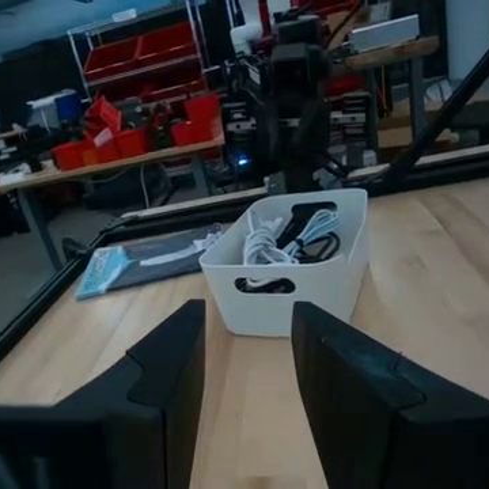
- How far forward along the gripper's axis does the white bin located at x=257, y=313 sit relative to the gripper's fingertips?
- About 26.9 centimetres.
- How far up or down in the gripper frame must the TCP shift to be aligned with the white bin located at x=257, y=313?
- 14.1 centimetres down.
